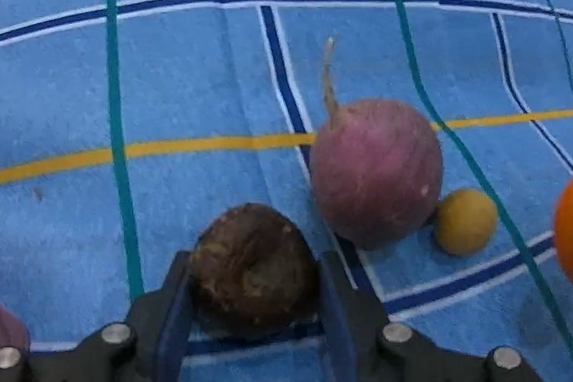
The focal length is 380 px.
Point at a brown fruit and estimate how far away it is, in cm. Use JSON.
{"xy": [253, 276], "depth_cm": 10.1}
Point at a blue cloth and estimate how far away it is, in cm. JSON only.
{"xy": [53, 92], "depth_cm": 15.1}
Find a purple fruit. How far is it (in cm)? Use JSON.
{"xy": [376, 172], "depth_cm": 10.9}
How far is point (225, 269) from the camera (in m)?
0.100
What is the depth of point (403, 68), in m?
0.188
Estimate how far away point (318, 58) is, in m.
0.179
